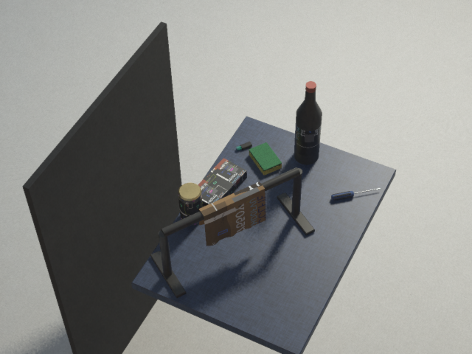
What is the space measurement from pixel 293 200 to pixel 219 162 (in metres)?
0.281

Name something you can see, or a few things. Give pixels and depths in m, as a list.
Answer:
- sponge [265, 158]: 2.806 m
- can [189, 200]: 2.588 m

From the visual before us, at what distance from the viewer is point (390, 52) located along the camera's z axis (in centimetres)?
451.1

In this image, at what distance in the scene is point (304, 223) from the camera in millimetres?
2664

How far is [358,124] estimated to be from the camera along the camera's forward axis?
13.816 feet

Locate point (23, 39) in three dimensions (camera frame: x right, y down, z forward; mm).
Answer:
(-1055, -682, 4613)

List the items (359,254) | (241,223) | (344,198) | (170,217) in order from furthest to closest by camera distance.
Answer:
(359,254)
(170,217)
(344,198)
(241,223)

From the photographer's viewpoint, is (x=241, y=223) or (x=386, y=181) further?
(x=386, y=181)

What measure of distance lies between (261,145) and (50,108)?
5.740 feet

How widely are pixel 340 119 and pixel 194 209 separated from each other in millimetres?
1751

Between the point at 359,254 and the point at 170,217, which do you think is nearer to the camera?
the point at 170,217

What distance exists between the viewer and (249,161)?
283.3 centimetres

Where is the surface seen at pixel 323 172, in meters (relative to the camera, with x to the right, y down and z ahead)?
(0.263, -0.012, 2.800)

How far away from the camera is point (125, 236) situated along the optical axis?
312.2 cm

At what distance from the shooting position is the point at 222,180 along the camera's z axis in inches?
107.92

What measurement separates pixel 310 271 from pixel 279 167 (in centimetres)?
37.8

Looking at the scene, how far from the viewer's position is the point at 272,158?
2.807m

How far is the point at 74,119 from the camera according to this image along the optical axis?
167.52 inches
